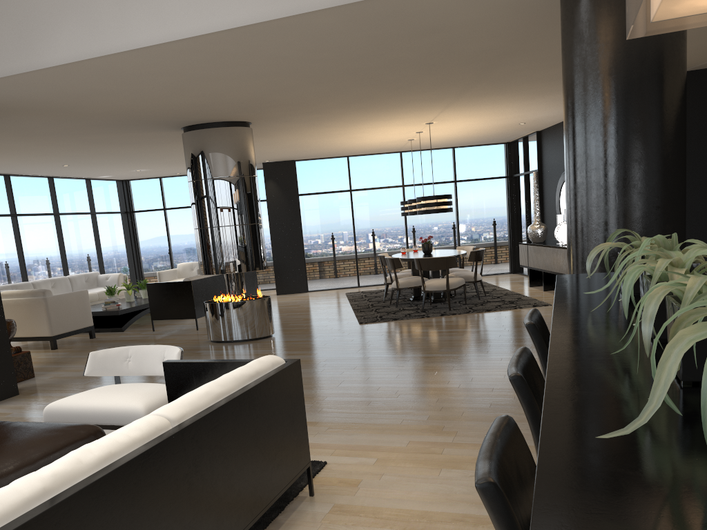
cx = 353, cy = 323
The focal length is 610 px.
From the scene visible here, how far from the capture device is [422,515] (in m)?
2.92

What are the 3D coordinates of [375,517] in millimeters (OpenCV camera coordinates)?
(105, 941, 2946)

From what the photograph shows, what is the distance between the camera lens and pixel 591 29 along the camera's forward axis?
11.8 feet

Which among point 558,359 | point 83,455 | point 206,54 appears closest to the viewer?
point 558,359

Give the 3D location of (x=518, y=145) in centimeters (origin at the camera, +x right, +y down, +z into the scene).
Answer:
(332, -359, 1229)

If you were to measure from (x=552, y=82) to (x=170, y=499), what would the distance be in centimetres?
638

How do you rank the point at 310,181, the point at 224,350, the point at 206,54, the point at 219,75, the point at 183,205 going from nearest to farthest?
the point at 206,54
the point at 219,75
the point at 224,350
the point at 310,181
the point at 183,205

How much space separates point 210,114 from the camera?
272 inches

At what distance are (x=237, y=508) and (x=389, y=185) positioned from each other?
1092 centimetres

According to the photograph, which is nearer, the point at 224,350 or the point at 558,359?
the point at 558,359

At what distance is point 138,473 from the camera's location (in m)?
1.93

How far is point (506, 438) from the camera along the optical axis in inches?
51.0

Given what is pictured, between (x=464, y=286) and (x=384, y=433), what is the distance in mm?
5408

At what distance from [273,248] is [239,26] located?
8757mm

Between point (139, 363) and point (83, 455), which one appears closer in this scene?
point (83, 455)

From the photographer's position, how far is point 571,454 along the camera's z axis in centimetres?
87

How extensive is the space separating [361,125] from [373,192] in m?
4.04

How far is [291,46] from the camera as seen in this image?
455 cm

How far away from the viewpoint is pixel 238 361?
3189mm

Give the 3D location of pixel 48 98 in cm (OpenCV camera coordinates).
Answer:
(-274, -203, 548)

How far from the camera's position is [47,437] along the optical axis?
3.12 metres

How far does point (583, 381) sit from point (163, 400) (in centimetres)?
316

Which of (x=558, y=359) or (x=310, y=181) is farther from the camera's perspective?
(x=310, y=181)
